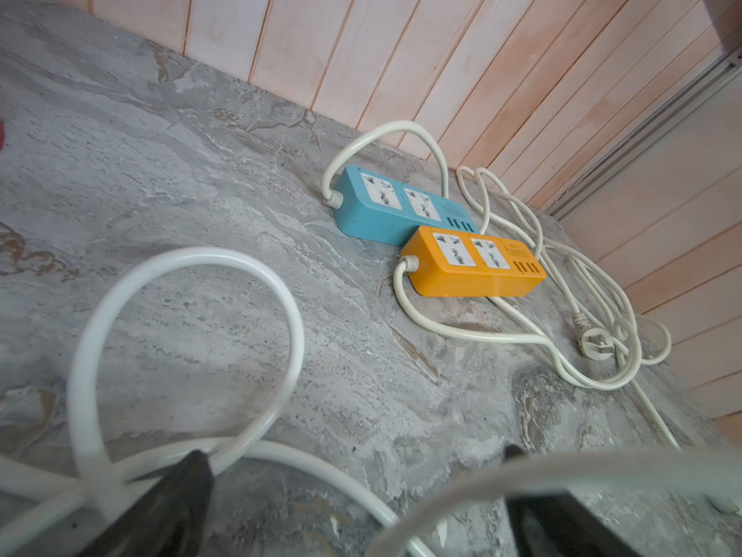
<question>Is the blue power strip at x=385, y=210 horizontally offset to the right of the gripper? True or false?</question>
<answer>true</answer>
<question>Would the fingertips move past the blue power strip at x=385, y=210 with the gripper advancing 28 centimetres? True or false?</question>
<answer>true</answer>
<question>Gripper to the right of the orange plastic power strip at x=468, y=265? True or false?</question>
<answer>false</answer>
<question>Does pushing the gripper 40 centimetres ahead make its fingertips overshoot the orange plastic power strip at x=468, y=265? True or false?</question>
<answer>true</answer>
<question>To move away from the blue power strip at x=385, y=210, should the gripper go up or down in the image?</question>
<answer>down</answer>
